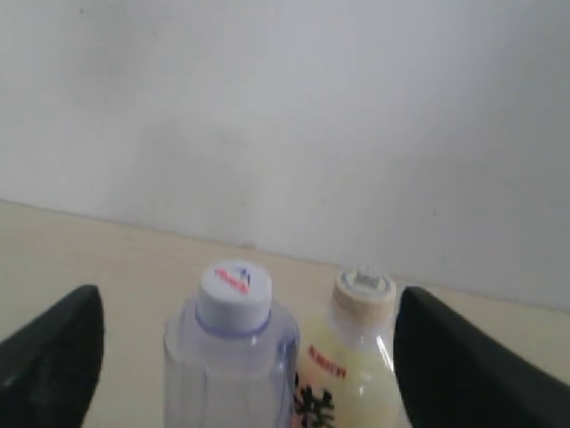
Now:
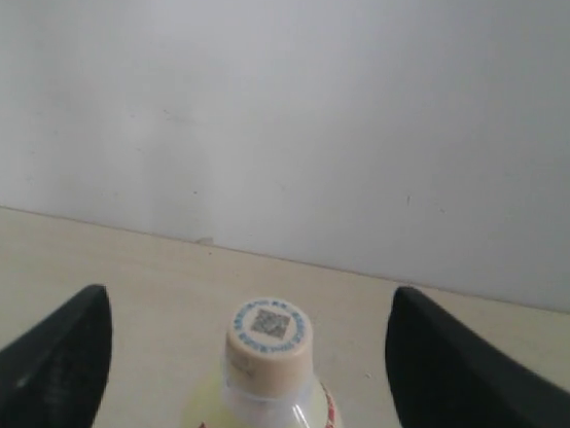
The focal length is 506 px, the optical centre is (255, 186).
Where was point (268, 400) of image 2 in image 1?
[361, 333]
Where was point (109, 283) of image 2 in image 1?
[167, 278]
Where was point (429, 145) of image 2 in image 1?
[450, 164]
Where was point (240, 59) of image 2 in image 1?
[289, 87]
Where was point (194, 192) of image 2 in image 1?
[240, 201]
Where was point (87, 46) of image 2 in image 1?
[156, 73]
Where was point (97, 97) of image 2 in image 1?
[160, 116]
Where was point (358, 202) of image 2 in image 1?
[386, 212]
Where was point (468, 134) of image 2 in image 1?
[484, 155]
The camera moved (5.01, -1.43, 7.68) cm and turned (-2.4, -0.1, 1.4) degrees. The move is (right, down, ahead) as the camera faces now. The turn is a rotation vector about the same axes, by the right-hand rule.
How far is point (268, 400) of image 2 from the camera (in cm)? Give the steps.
Match in image 1: (361, 333)
Lens distortion: small
Without the rotation = (361, 333) rotated by (2.4, 0.1, -1.4) degrees = (364, 308)
Disparity in x = 364 - 268 = 96 px
Pixels from centre = 364 - 255 = 109 px
Depth = (focal length · move right - pixels from centre · move ahead) / disparity = (506 · 5.01 - 109 · 7.68) / 96 = (2535.06 - 837.12) / 96 = 1697.94 / 96 = 17.7 cm
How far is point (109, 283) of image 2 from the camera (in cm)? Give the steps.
Match in image 1: (167, 278)
Lens distortion: small
Without the rotation = (167, 278) rotated by (2.4, 0.1, -1.4) degrees = (171, 258)
Disparity in x = 171 - 109 = 62 px
Pixels from centre = 171 - 255 = -84 px
Depth = (focal length · move right - pixels from centre · move ahead) / disparity = (506 · 5.01 - (-84) · 7.68) / 62 = (2535.06 - (-645.12)) / 62 = 3180.18 / 62 = 51.3 cm
